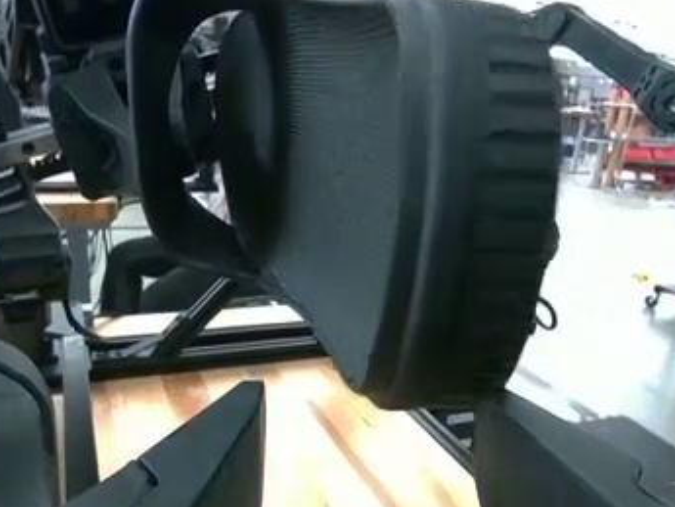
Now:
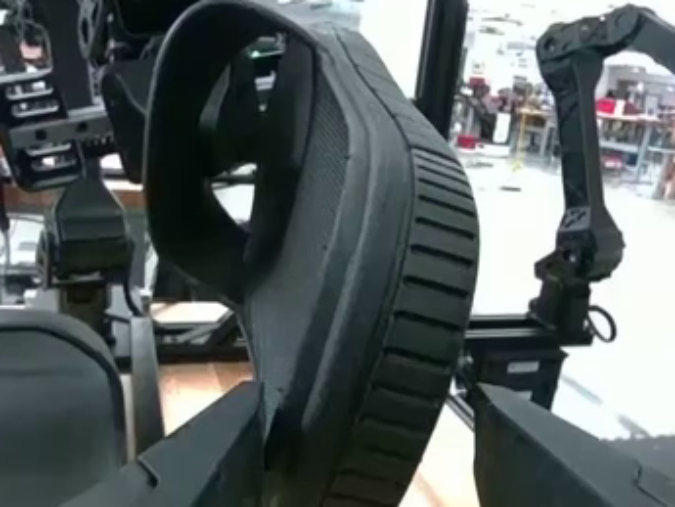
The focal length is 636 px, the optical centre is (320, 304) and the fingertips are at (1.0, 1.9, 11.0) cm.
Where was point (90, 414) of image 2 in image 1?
[23, 438]
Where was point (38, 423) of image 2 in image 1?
out of view
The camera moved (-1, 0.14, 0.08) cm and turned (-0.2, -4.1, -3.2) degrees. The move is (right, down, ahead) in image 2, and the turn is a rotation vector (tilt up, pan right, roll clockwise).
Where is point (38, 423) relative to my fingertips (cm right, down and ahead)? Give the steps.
In image 1: out of view, so can't triangulate
Depth ~ 24.0 cm
Right of the camera ~ -10.8 cm
Down from the camera ~ 4.5 cm
Offset = (right, down, depth) - fingertips = (-10.8, 4.5, 24.0) - (1.0, 1.9, 11.0) = (-11.8, 2.6, 13.0) cm
If I closed now, would that point be between the fingertips? no
